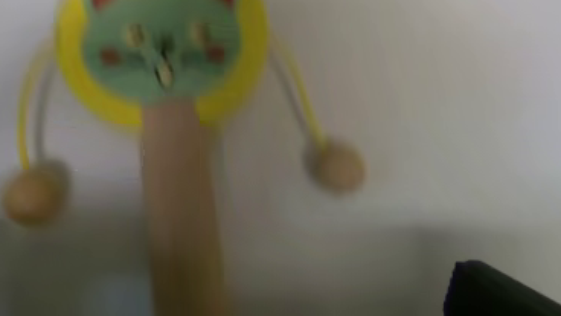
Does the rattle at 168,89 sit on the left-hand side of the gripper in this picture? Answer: yes
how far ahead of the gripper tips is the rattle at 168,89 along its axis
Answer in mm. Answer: around 40 mm
